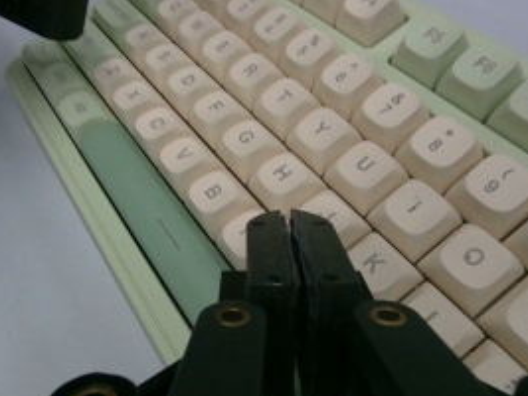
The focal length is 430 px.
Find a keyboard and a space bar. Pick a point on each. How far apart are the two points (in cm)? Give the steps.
Keyboard: pixel (242, 98), depth ≈ 15.1 cm
Space bar: pixel (186, 260), depth ≈ 12.0 cm
Difference in the image plane ≈ 5.6 cm
Depth difference = 15.1 − 12.0 = 3.1 cm
Total distance = √(difference in the image plane² + depth difference²) = √(5.6² + 3.1²) = 6.4 cm
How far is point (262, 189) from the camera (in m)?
0.127
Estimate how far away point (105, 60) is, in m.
0.173
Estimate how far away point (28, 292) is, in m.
0.158
